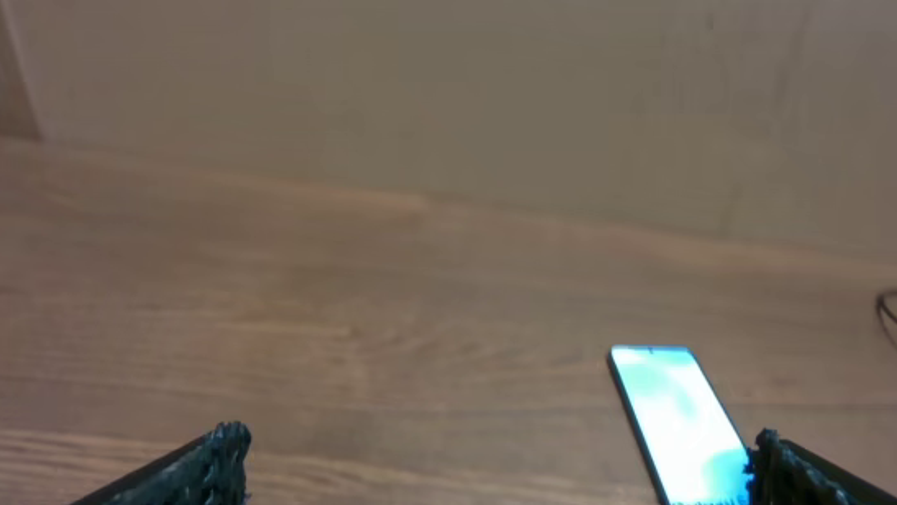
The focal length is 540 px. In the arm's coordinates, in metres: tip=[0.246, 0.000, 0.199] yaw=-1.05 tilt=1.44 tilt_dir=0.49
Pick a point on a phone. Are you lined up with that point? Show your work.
Phone: pixel (691, 445)
Where the gripper would land if it went straight down: below the picture
Offset right in the picture ≈ 0.165 m
Offset up in the picture ≈ 0.180 m
Picture right, in the arm's axes = (cos(yaw), sin(yaw)) = (cos(-1.05), sin(-1.05)) = (0.498, -0.867)
Picture up, in the arm's axes = (-sin(yaw), cos(yaw)) = (0.867, 0.498)
Move = offset right × picture right + offset up × picture up = 0.165 × (0.498, -0.867) + 0.180 × (0.867, 0.498) = (0.238, -0.053) m
Target = tip + move = (0.246, 0.000) + (0.238, -0.053) = (0.484, -0.053) m
Length of the move = √(0.238² + (-0.053)²) = 0.244 m
Lined up (within 0.02 m)? 0.244 ≥ 0.02, so no
